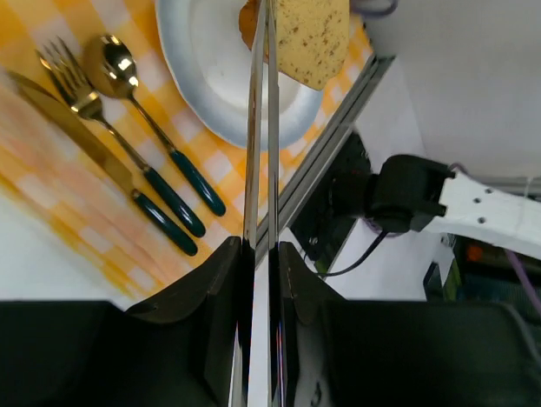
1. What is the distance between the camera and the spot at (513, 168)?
633 mm
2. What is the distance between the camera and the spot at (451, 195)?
371 mm
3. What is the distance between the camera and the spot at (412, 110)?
642 mm
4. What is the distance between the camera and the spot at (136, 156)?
281 mm
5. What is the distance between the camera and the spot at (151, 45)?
277 mm
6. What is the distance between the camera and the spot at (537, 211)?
352 mm
